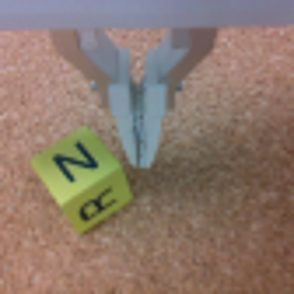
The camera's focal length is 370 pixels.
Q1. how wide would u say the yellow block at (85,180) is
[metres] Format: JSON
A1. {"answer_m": 0.032}

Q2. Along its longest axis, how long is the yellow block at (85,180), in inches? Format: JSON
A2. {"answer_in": 1.8}

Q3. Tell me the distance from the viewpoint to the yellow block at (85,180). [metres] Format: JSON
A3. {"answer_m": 0.173}

